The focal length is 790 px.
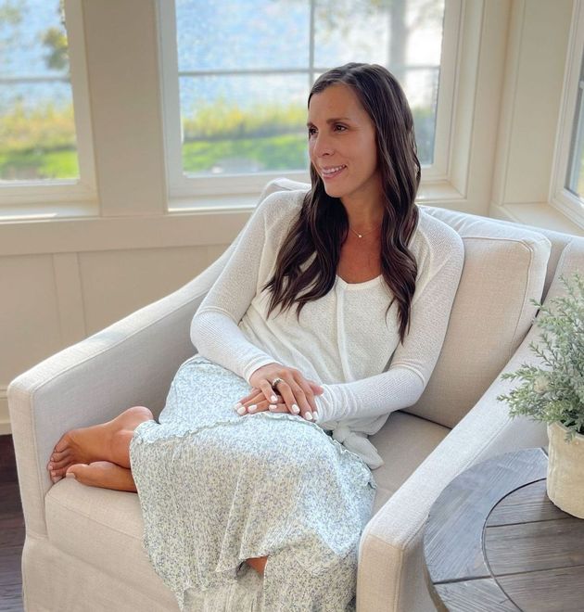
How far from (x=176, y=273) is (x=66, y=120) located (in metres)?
0.57

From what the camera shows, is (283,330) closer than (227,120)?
Yes

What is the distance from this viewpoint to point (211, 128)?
251cm

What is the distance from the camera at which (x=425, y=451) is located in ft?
5.46

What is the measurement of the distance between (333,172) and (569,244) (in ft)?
1.79

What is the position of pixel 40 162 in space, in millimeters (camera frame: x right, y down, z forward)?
(-787, -448, 2471)

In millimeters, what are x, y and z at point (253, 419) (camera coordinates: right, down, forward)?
(-70, 206, 1431)

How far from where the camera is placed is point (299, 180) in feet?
8.52

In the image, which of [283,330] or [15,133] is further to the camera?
[15,133]

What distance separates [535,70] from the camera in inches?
91.9

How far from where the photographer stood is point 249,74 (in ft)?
8.07

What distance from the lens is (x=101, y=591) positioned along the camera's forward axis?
1.56 m

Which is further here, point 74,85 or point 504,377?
point 74,85

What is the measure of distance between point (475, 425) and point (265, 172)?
1408mm

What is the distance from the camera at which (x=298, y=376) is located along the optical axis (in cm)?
156

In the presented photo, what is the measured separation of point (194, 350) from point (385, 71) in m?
0.79

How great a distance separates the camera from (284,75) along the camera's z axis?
2482 millimetres

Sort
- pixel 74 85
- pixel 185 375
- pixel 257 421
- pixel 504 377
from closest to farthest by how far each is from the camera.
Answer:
pixel 504 377 → pixel 257 421 → pixel 185 375 → pixel 74 85

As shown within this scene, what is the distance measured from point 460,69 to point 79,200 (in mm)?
1268

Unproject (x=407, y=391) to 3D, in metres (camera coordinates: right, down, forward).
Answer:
(0.24, 0.18, 1.63)

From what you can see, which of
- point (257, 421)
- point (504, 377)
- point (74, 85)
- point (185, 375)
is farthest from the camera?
point (74, 85)

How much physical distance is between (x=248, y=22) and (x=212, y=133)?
0.35m

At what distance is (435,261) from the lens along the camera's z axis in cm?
169
